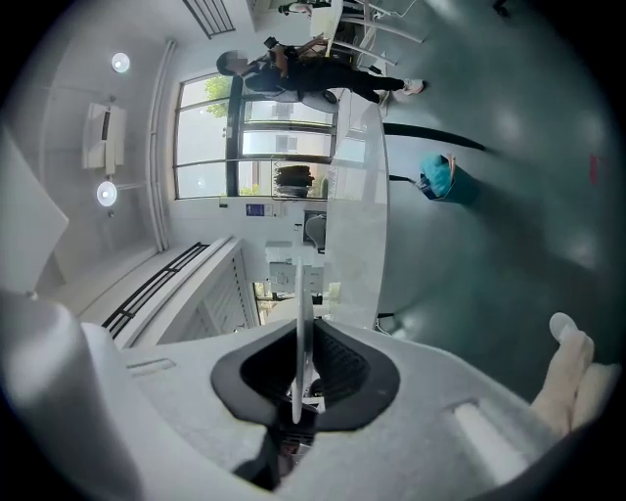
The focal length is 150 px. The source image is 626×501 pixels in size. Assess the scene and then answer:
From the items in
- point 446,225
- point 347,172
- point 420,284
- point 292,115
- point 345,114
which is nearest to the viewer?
point 347,172

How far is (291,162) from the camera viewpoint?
336.2 cm

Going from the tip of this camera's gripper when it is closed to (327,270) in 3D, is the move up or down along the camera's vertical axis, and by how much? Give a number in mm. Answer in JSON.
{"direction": "down", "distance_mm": 98}

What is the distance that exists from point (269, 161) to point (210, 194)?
6.012ft

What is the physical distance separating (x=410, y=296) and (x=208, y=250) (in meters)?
3.43

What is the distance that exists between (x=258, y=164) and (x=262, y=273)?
298.8 cm

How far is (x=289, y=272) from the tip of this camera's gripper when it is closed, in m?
3.74

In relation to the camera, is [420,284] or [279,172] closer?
[420,284]

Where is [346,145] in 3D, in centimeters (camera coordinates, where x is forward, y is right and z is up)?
(61.0, 17.3, 48.7)

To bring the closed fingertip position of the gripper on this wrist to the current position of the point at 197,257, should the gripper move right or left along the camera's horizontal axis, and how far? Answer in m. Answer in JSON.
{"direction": "left", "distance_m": 2.177}

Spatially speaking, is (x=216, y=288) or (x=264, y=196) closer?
(x=216, y=288)

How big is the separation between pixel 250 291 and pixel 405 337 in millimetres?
4465

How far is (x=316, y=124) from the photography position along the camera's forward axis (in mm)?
3030

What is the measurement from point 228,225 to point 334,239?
3.63m

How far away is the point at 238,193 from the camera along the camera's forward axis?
139.44 inches

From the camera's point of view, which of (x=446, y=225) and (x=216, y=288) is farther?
(x=216, y=288)

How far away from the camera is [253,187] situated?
11.608ft

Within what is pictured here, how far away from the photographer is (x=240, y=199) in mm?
3361

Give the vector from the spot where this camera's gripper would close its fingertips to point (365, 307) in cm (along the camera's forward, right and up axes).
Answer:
(32.1, 17.9, -13.4)

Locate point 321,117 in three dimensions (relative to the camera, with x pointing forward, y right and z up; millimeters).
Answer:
(2962, 273, 3215)

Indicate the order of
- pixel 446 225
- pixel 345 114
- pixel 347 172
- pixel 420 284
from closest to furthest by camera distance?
pixel 347 172 → pixel 446 225 → pixel 420 284 → pixel 345 114

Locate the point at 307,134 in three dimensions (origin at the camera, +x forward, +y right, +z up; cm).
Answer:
(313.8, -6.5, 280.5)

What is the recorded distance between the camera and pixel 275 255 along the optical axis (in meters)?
3.62

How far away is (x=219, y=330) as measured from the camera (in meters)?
2.46

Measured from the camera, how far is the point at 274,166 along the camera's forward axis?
3.27 metres

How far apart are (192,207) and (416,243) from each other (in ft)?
15.67

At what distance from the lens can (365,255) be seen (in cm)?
45.2
